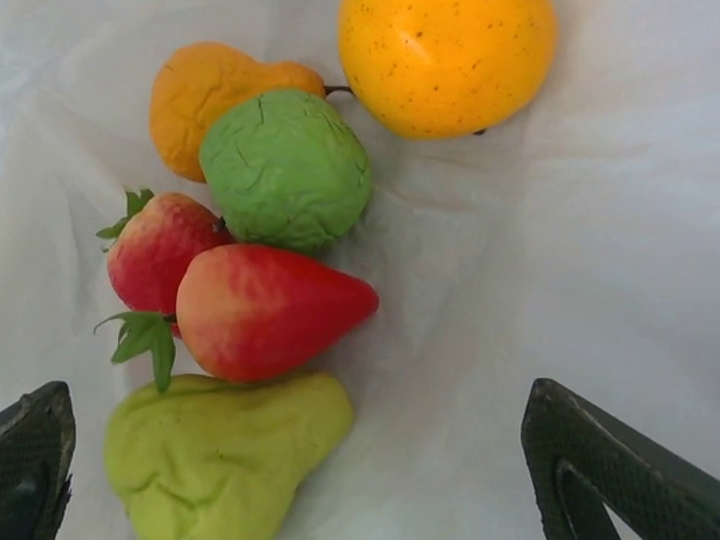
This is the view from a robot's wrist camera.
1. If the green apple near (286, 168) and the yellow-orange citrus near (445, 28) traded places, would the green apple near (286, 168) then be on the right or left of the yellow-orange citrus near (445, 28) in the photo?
right
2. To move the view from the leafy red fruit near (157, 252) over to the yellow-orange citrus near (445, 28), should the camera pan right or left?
right
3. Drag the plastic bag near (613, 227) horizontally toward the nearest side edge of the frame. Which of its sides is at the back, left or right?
left
